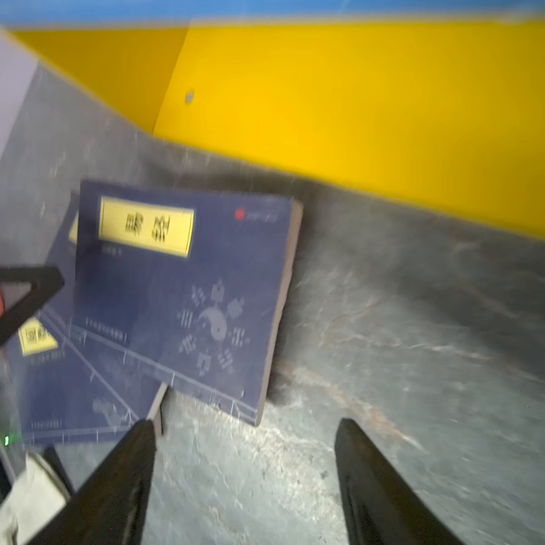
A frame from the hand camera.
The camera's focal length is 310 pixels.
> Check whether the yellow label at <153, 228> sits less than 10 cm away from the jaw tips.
No.
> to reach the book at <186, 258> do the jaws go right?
No.
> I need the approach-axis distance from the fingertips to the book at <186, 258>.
140 mm.
